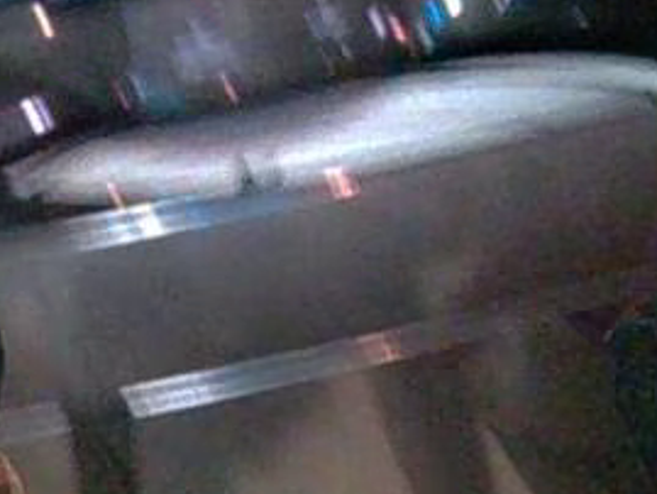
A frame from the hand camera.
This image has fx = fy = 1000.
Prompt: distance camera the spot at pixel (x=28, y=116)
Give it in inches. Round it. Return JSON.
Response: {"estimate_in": 23}

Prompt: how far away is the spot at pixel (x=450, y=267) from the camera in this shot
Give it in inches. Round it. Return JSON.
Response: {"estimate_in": 12}

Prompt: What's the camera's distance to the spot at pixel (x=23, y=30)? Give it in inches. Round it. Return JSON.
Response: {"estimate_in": 23}

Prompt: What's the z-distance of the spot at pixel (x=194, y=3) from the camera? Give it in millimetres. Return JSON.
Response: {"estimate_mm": 637}

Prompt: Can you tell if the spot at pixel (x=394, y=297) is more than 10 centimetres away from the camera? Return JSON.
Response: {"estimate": true}

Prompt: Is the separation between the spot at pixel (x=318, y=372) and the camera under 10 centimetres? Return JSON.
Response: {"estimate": false}

